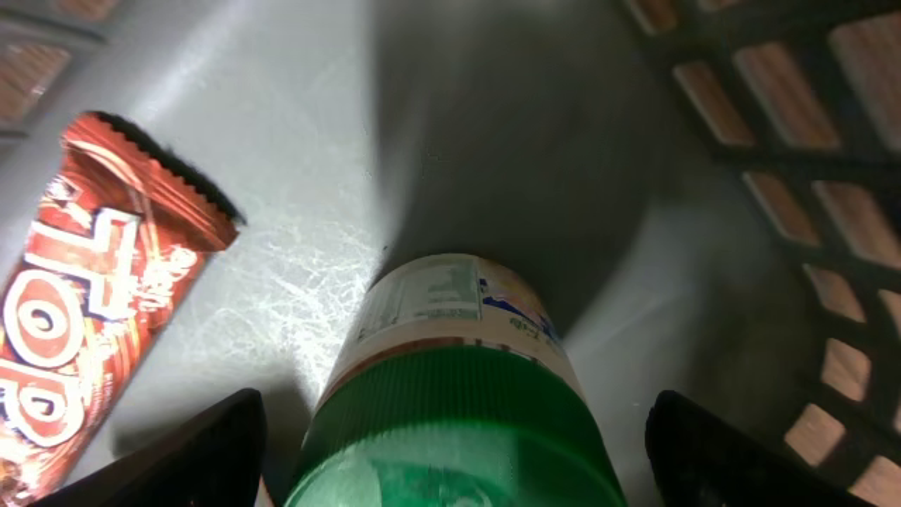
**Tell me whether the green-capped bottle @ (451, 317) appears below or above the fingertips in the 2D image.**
above

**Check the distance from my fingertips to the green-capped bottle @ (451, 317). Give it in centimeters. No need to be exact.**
2

